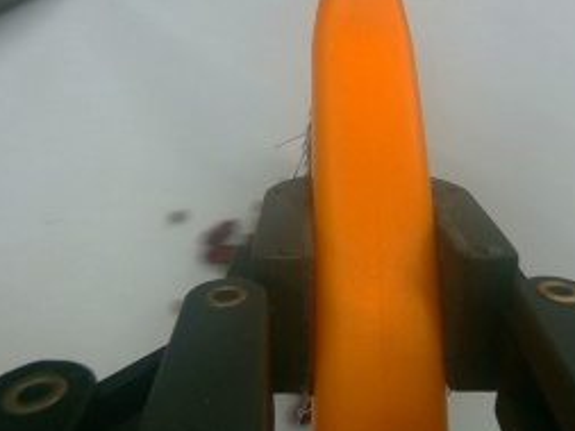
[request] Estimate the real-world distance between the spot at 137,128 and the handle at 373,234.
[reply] 17.4 centimetres
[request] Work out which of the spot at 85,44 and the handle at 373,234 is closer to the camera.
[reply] the handle at 373,234
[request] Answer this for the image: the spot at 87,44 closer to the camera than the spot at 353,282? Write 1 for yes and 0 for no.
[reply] 0
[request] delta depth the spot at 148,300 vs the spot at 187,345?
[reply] 12.5 centimetres
